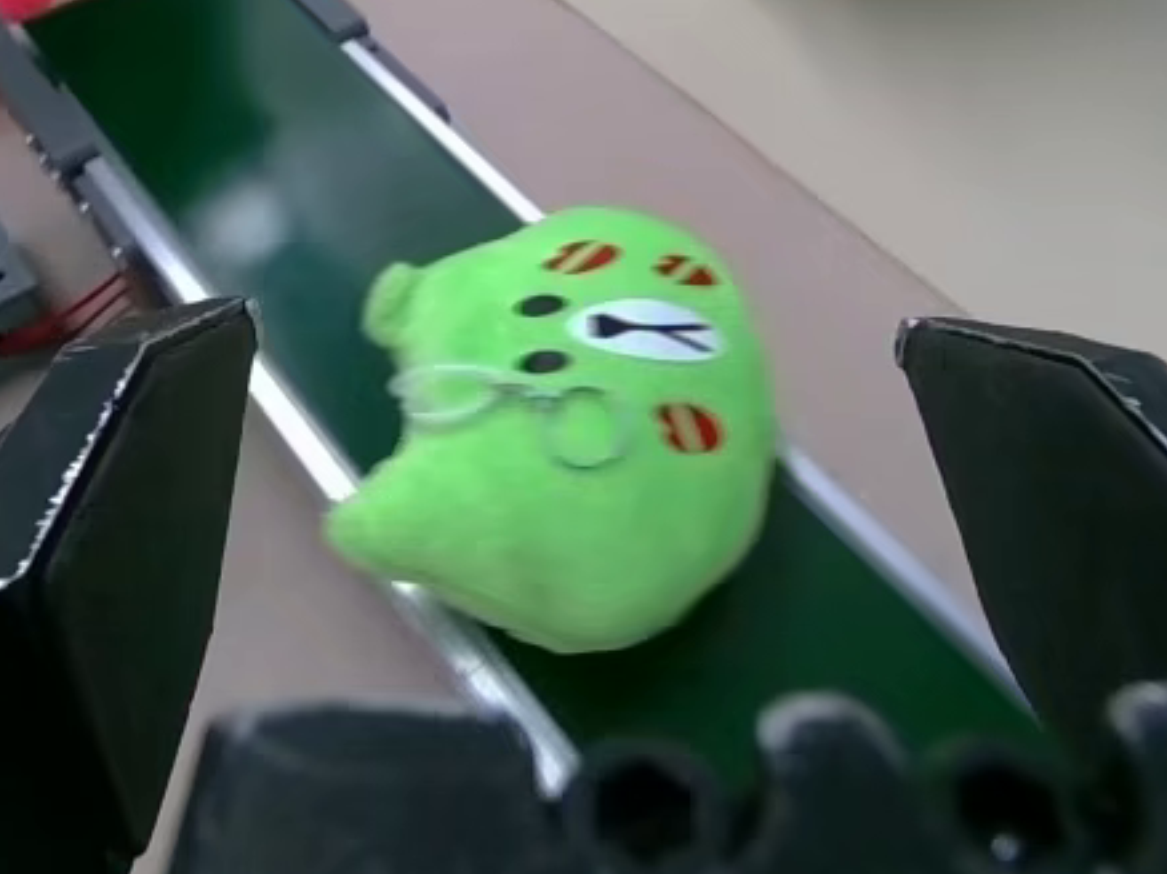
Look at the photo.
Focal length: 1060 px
For this image, determine the depth of the toy at (576, 478).
A: 1265 mm
B: 698 mm
C: 212 mm
D: 385 mm
-> C
What would you say the width of the toy at (576, 478) is?
A: 57 mm
B: 121 mm
C: 83 mm
-> C
